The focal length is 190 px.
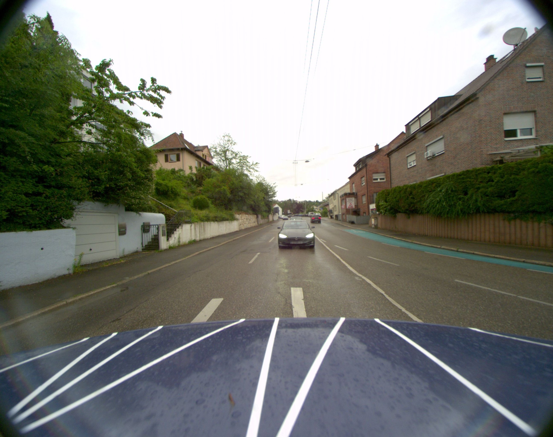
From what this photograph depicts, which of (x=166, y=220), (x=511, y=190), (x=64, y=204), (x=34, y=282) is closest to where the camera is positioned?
(x=34, y=282)

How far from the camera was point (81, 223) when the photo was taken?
7709 millimetres

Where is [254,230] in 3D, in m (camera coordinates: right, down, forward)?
(-2.97, 1.24, 24.89)

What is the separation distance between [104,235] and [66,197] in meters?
3.24

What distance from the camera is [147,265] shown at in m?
8.08

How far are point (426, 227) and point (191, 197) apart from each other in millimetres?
21281

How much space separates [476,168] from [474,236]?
15.7 feet

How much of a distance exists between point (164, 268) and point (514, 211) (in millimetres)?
15758

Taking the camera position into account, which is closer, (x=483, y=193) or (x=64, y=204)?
(x=64, y=204)

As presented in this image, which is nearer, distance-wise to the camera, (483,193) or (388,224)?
(483,193)

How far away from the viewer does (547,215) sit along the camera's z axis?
843 cm

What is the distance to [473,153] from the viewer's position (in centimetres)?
1239

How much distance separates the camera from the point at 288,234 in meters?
10.3

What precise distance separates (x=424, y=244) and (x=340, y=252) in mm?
5858

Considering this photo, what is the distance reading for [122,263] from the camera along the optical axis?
818cm

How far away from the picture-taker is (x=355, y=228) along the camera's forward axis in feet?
75.3

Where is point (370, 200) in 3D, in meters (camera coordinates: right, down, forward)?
(13.38, -2.99, 28.11)

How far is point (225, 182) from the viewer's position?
75.3ft

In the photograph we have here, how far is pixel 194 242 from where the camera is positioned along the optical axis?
13884 mm

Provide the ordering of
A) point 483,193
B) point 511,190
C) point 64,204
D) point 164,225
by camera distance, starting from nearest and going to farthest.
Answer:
point 64,204
point 511,190
point 483,193
point 164,225

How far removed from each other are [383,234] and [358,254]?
9.14 meters

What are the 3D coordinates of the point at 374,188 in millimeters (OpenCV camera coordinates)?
(13927, -4584, 27973)

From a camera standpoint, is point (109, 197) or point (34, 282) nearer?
point (34, 282)
